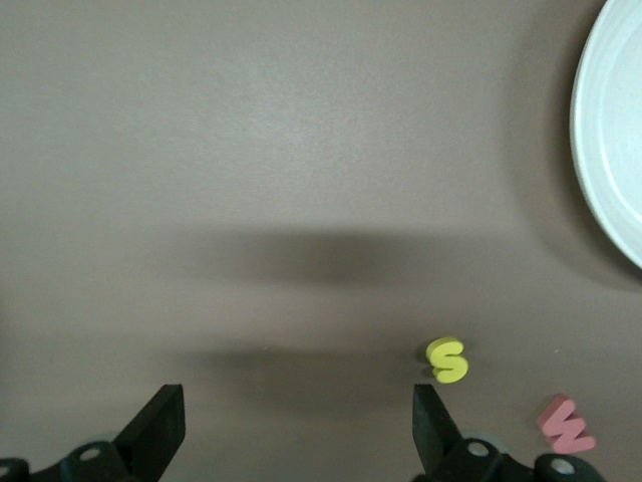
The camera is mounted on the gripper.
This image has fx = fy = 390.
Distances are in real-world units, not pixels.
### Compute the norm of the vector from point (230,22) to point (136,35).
around 4.9 cm

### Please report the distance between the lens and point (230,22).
around 20.1 cm

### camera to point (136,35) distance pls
around 20.2 cm

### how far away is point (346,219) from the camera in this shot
around 21.6 cm

